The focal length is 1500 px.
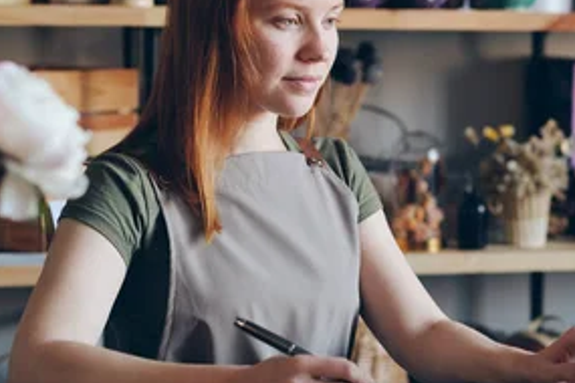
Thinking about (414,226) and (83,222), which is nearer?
(83,222)

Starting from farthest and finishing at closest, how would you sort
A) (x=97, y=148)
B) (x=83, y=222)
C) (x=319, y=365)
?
(x=97, y=148)
(x=83, y=222)
(x=319, y=365)

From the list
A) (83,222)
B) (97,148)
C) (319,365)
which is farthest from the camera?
(97,148)

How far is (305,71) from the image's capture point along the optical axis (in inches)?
71.5

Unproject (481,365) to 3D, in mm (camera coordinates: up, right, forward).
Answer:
(-203, 225, 1728)

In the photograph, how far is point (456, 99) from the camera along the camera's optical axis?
330cm

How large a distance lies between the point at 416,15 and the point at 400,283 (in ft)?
3.44

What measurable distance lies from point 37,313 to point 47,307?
1 cm

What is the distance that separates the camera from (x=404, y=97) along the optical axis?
3.27 m

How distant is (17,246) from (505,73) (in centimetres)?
117

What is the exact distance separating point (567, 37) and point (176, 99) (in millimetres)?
1724

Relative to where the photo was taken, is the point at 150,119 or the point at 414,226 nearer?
the point at 150,119

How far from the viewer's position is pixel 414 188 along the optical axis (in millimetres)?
2984

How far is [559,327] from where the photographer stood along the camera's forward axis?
332 cm

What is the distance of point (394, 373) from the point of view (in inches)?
117

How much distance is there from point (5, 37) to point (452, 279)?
3.61 ft

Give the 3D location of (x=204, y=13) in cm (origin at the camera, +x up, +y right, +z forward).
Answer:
(22, -10, 183)

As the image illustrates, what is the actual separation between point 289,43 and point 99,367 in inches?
19.9

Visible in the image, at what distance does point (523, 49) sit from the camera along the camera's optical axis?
3.33m

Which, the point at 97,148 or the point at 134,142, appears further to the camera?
the point at 97,148

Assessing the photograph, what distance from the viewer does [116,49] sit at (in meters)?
3.13

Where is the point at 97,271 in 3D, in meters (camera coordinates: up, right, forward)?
(-0.09, -0.21, 1.65)

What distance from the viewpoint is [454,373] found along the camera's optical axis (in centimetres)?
180
